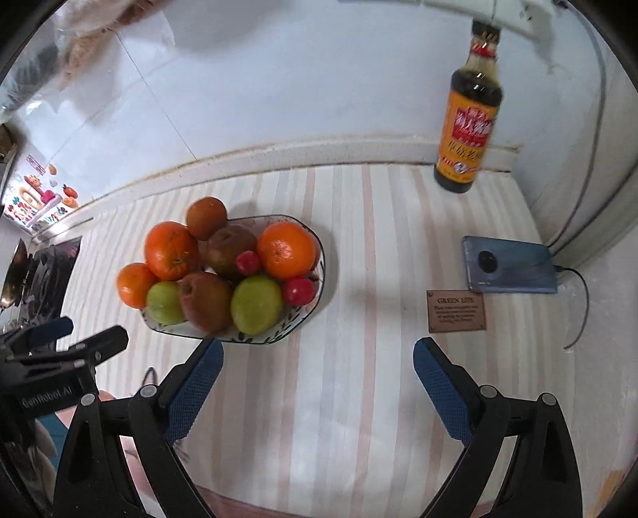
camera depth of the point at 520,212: 276 millimetres
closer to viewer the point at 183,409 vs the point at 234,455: the point at 183,409
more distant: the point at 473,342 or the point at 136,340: the point at 136,340
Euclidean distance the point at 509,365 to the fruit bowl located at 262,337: 284 millimetres
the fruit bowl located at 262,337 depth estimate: 244 millimetres
